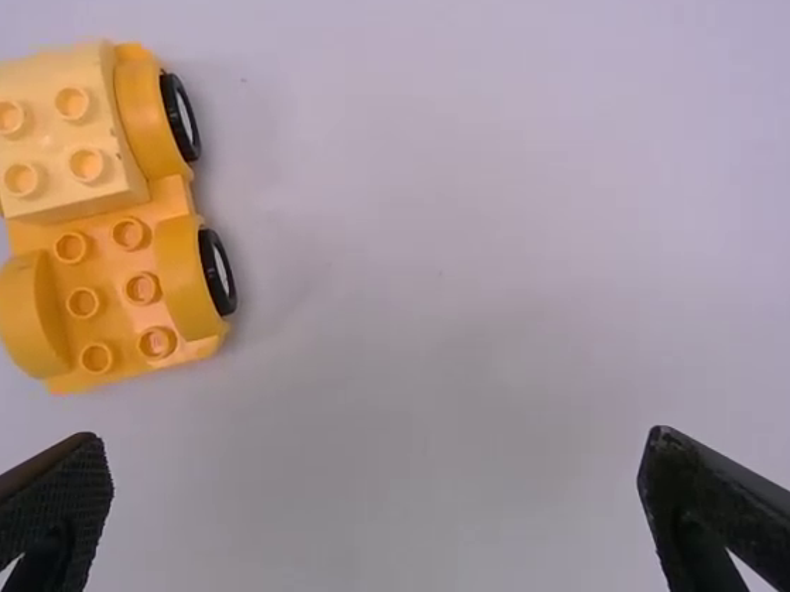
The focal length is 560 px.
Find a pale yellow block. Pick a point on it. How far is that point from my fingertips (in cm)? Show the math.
Where the fingertips would meet: at (373, 462), depth ≈ 9.5 cm
Pale yellow block: at (64, 161), depth ≈ 13.9 cm
Forward = object depth − fingertip depth = 13.9 − 9.5 = 4.4 cm
Right of the fingertips ≈ -7.8 cm
Down from the fingertips ≈ -5.9 cm
Distance = √(forward² + right² + down²) = √(4.4² + (-7.8)² + (-5.9)²) = 10.7 cm
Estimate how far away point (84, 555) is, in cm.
8.7
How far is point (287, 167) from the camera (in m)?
0.182
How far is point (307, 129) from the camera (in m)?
0.183
